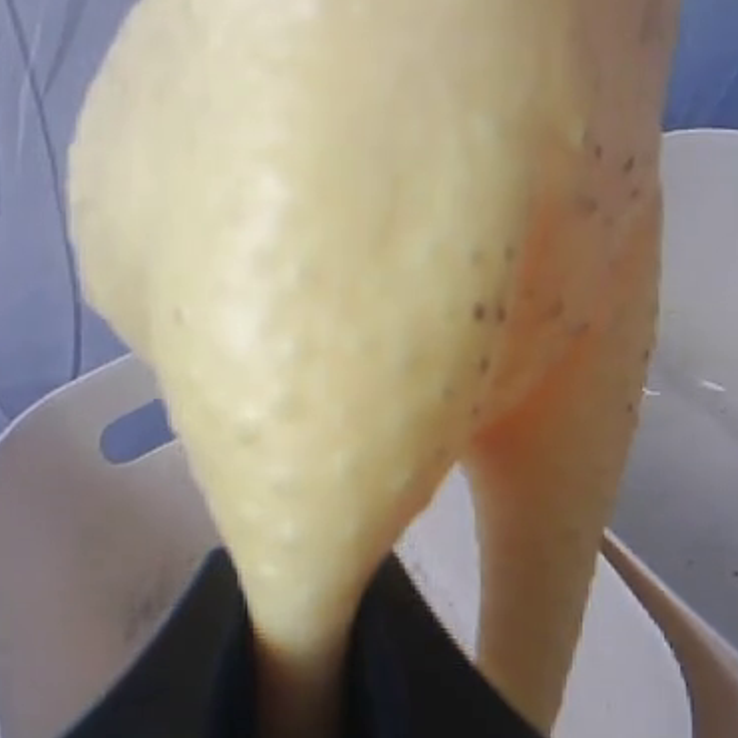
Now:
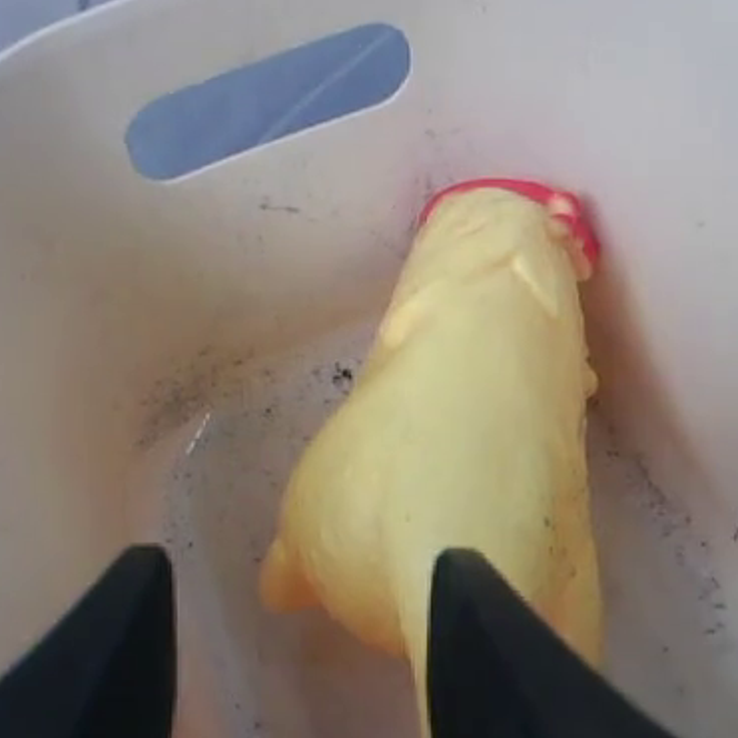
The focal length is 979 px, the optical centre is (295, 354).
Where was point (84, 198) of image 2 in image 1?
[78, 481]
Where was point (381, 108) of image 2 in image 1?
hidden
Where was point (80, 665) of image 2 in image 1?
on the gripper
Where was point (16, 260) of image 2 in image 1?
[40, 522]
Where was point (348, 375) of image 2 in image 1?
hidden
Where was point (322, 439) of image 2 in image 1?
hidden
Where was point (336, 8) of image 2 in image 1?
hidden
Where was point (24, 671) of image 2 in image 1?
on the gripper
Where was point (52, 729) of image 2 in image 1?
on the gripper
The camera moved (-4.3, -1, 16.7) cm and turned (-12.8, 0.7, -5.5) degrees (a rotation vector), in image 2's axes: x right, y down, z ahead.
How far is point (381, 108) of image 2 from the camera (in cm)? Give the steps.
Match in image 1: hidden, so can't triangulate
Depth by eye: about 26.1 cm
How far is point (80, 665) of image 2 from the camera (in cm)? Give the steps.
Match in image 1: it moves with the camera, so can't triangulate
Depth by eye: about 8.7 cm
